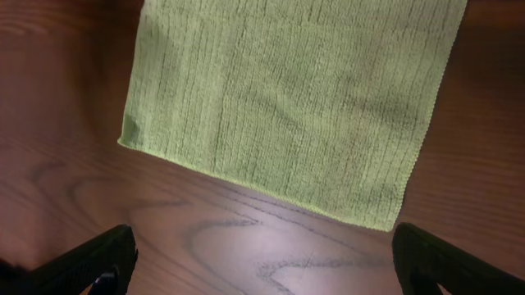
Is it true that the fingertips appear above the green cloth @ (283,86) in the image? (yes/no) No
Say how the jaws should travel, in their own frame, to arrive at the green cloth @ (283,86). Right by 2.0 centimetres, up by 2.1 centimetres, forward by 16.9 centimetres
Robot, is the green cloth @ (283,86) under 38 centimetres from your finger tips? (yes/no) Yes
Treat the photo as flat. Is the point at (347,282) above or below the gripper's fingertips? Below
